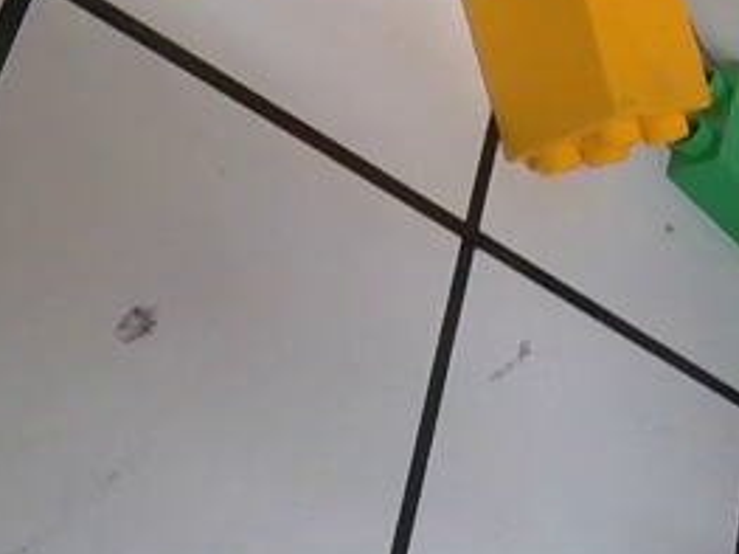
[request] how far apart the yellow cube @ (591, 46) and point (422, 175)
I need it in cm. Round it. Number only.
[reply] 4
[request] Calculate the distance from point (462, 381) to point (678, 541). I need it in cm. Round it. Number only.
[reply] 7
[request] Say which is more distant from the camera: point (422, 175) or point (184, 462).
[reply] point (422, 175)
[request] Which of these two is further from the camera: point (715, 279), the yellow cube @ (591, 46)?
[reply] point (715, 279)
[request] Estimate the camera's range to point (7, 440). I need it in cm. Round it. Number only.
[reply] 16
[request] Point (678, 541) is it farther from camera than point (40, 217)? (Y/N)
[reply] Y
